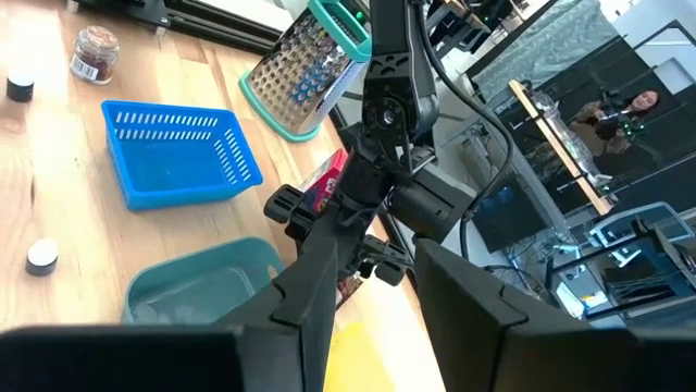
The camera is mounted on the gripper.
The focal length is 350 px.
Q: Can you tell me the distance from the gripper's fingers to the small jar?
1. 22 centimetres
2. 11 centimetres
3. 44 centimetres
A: 3
